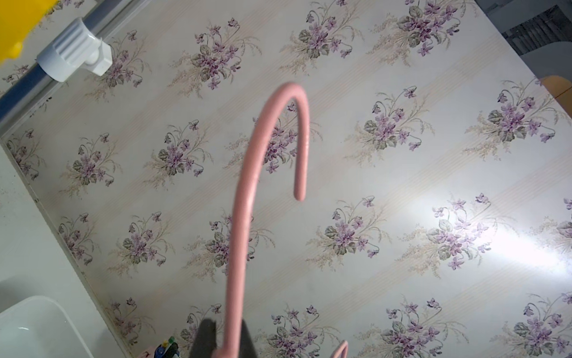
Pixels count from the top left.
Q: Can you tell me whether pixel 264,333 or pixel 10,274 is closer to the camera?
A: pixel 10,274
Q: How far does pixel 5,298 sit from pixel 389,100, in inches?
A: 30.1 inches
Q: How much distance separates the camera from pixel 5,298, in inches?
A: 16.4 inches
Q: Determine the distance from pixel 264,333 to pixel 10,274. (Unit: inches)
A: 19.8 inches
Q: what is distance of pixel 353,95 to the camera
(Unit: inches)
A: 25.3 inches
Q: For the log: distance between pixel 535,353 and pixel 146,89, in inches?
A: 35.3 inches
